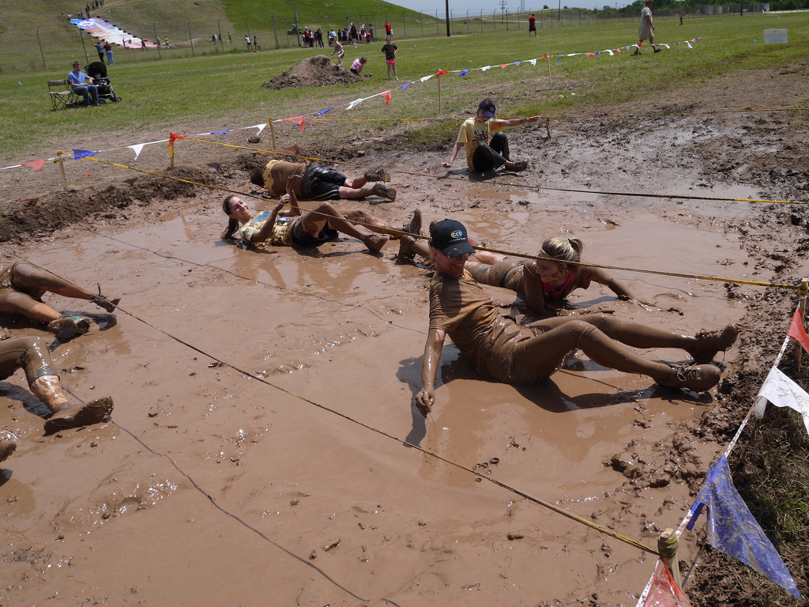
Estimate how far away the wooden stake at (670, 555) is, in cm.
219.1
